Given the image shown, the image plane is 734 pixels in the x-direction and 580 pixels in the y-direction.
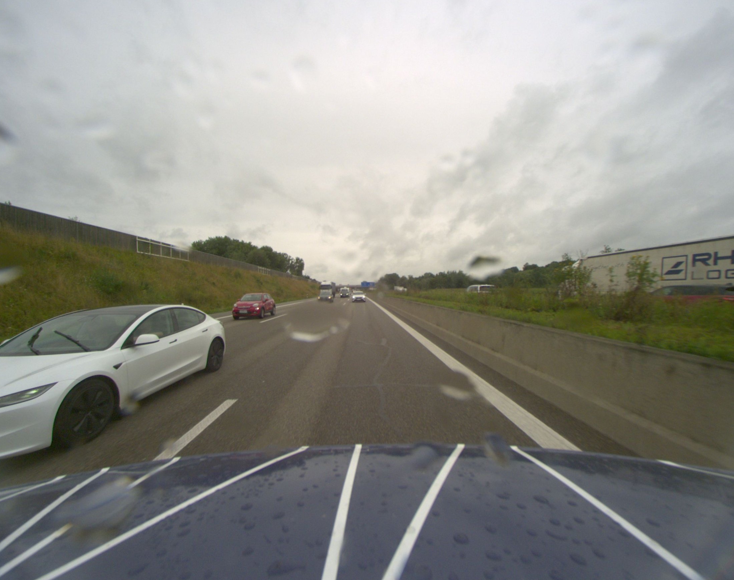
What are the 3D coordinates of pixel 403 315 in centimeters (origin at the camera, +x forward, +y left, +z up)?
(1715, -202, -144)

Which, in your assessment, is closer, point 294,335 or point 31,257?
point 294,335

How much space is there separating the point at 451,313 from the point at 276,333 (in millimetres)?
7049

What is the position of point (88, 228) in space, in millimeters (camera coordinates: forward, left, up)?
(27481, 25920, 5708)

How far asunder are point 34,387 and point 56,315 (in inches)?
698

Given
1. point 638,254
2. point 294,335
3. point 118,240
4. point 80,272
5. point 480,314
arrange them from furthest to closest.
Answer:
point 118,240
point 80,272
point 638,254
point 294,335
point 480,314

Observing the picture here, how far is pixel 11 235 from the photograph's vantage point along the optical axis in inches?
798

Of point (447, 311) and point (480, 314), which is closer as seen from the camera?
point (480, 314)

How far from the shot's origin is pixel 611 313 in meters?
5.38

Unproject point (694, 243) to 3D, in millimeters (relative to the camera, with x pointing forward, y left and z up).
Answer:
(15591, -16255, 2282)

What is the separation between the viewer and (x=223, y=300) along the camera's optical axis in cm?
3509

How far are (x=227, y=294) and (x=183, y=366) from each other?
1457 inches

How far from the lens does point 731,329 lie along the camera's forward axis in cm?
387

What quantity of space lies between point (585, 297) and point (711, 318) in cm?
303

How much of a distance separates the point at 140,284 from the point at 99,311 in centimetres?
757

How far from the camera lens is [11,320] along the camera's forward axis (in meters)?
13.5

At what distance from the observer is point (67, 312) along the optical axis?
16.5 metres

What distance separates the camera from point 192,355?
518 centimetres

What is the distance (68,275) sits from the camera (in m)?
19.2

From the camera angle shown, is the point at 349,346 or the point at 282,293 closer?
the point at 349,346

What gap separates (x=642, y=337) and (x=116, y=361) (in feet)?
23.6

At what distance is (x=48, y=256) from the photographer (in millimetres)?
20841

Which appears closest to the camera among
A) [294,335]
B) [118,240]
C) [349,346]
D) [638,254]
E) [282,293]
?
[349,346]
